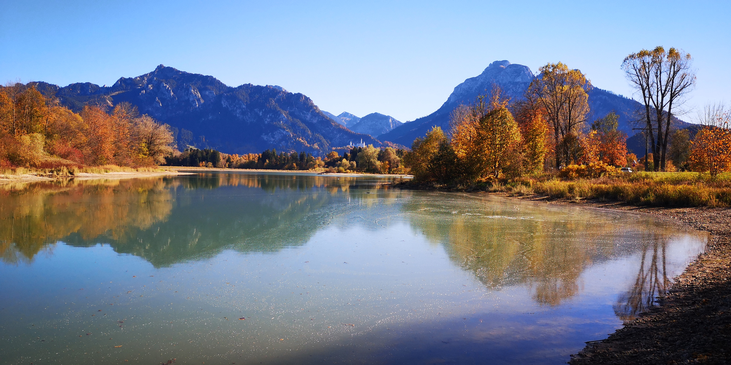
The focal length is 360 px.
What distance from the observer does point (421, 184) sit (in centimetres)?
3559

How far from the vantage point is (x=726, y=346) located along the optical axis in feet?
9.75

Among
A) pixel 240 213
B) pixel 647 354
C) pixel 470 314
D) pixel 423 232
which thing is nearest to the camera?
pixel 647 354

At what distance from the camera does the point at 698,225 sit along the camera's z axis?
10961mm

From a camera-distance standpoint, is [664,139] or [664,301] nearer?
[664,301]

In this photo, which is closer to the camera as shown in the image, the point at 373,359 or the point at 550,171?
the point at 373,359

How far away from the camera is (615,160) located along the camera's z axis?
4300cm

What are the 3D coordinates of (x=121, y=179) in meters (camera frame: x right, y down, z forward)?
(-26.43, -0.31, 39.31)

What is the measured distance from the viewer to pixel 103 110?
5597cm

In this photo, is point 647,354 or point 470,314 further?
point 470,314

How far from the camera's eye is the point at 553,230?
35.5 feet

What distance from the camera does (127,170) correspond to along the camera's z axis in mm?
49875

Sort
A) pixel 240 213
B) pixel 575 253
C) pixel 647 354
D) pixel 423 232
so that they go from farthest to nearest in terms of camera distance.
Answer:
pixel 240 213, pixel 423 232, pixel 575 253, pixel 647 354

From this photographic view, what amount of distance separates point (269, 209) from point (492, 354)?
13619 millimetres

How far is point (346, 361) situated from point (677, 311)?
3.96m

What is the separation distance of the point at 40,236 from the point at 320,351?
9.13 m

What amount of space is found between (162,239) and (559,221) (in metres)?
12.3

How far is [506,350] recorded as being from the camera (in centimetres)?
367

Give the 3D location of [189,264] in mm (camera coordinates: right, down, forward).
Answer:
(-3326, 1546, 6871)

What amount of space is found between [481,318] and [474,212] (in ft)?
36.4

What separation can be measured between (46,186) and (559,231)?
3089 centimetres

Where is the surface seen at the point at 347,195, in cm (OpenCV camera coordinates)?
(-128, 90, 2516)

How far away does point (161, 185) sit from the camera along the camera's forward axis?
3103 centimetres
